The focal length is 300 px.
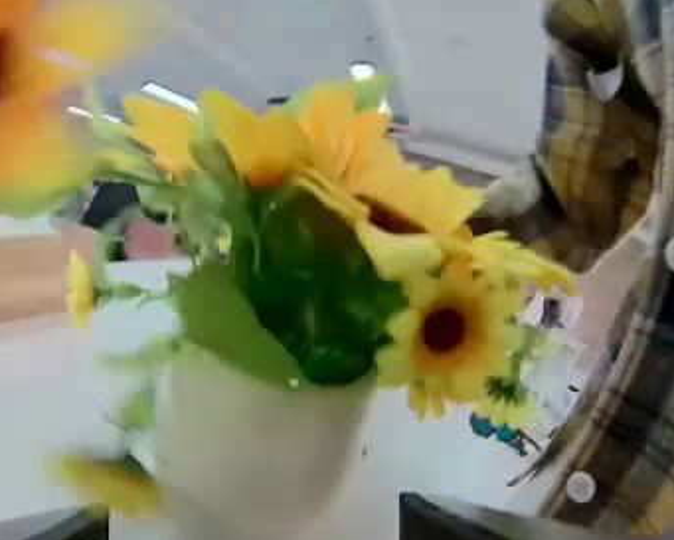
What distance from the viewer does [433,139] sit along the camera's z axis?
4619 millimetres

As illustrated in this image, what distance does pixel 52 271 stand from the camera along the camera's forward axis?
0.211 m

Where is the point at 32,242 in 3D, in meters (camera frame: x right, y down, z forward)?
(-0.266, -0.046, 0.190)

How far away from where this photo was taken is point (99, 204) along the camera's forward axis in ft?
5.452

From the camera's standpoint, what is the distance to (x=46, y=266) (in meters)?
0.204

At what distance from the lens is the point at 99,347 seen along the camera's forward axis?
0.190m

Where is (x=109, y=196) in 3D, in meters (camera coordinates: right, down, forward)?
(-1.446, -0.582, 1.668)

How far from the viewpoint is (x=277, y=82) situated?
4.200m

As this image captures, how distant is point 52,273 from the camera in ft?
0.692

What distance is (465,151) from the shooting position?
4516mm

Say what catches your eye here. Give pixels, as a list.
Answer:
- single white flower pot [263,448]
